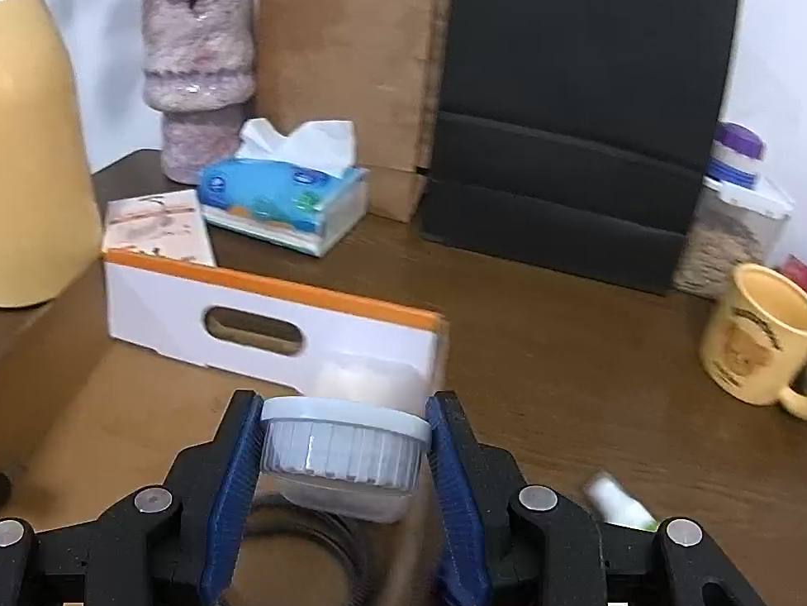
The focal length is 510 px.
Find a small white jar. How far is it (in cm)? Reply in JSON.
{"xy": [344, 450], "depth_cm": 9.7}
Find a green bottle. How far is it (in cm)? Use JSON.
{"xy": [621, 508], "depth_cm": 21.5}
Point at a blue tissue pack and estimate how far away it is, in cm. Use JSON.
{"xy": [282, 198], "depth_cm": 43.6}
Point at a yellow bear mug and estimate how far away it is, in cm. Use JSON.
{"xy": [766, 342], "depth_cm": 27.6}
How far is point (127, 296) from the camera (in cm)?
31.7
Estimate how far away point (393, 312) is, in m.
0.28
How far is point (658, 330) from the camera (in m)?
0.38
